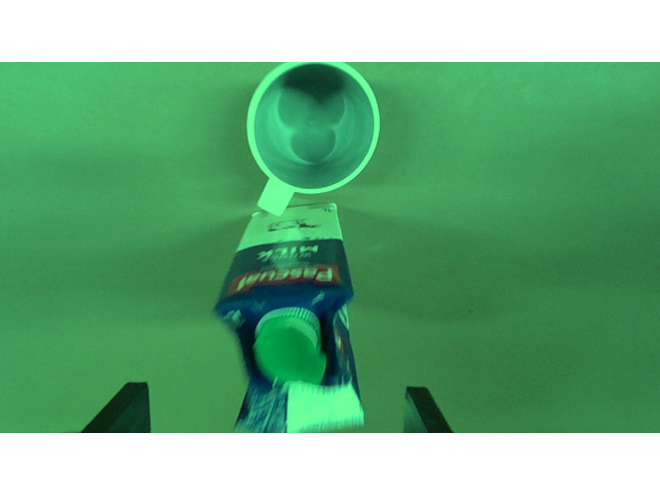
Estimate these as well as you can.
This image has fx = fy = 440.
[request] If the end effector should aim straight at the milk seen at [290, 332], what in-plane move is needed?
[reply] Right by 0.4 cm, up by 2.1 cm
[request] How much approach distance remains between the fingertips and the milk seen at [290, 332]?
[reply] 3.2 cm
